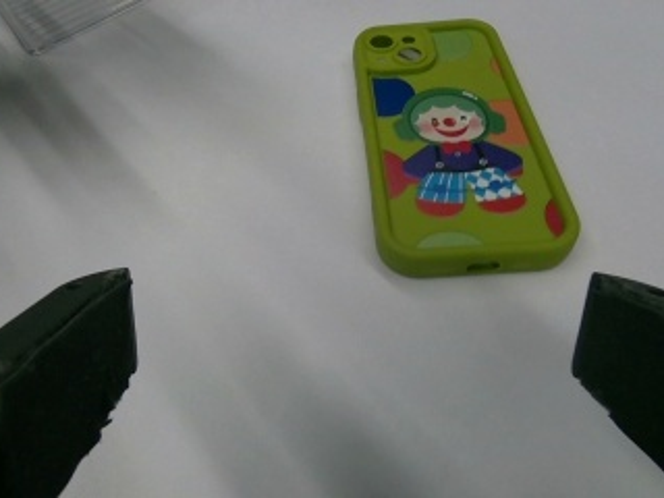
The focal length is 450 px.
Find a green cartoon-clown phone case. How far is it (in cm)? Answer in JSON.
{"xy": [476, 214], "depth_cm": 17.2}
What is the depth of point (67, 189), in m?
0.218
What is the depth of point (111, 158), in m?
0.227
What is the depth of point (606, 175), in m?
0.186
